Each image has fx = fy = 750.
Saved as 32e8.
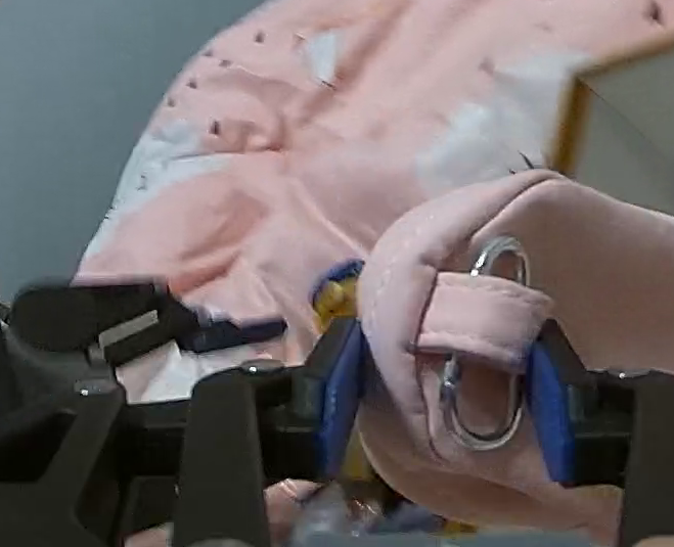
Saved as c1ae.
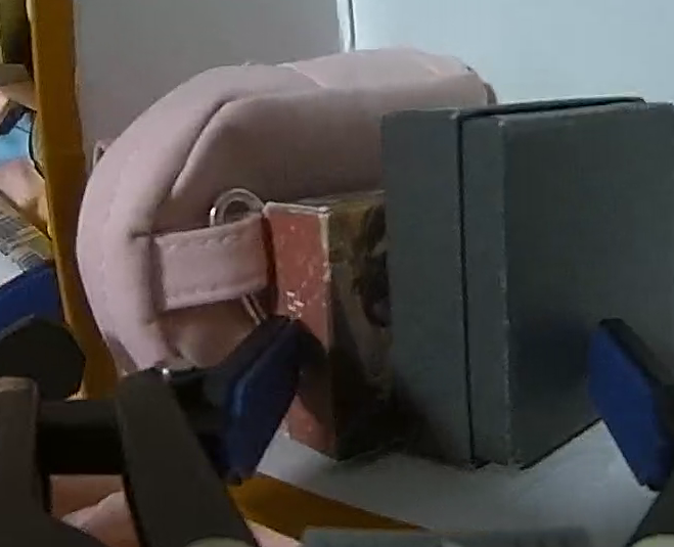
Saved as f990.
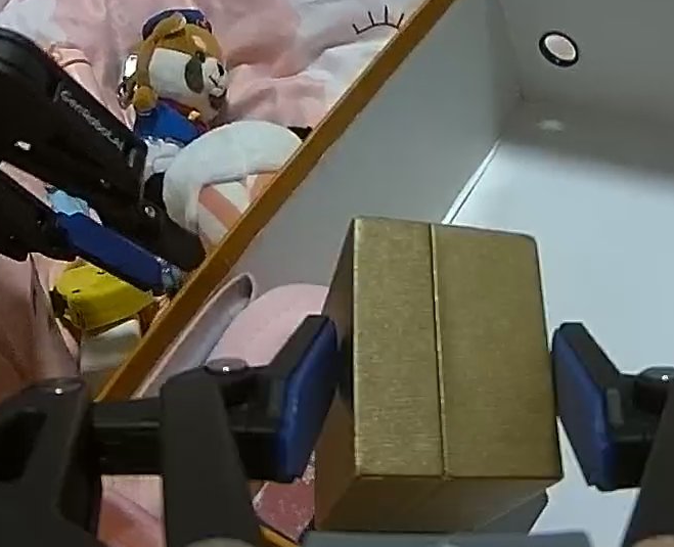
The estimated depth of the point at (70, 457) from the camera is 8 cm.
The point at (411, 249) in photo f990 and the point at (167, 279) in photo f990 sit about 23 cm from each other.
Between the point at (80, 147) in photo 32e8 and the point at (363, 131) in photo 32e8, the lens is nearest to the point at (363, 131) in photo 32e8.
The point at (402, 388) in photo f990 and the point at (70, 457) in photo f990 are 6 cm apart.
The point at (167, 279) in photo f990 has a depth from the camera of 34 cm.
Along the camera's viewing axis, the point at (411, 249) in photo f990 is 13 cm out.
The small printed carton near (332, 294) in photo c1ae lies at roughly 14 cm from the camera.
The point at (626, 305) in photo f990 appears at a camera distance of 34 cm.
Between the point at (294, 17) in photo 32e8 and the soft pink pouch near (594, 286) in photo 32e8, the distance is 66 cm.
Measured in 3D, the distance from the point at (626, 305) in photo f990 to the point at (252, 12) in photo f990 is 33 cm.
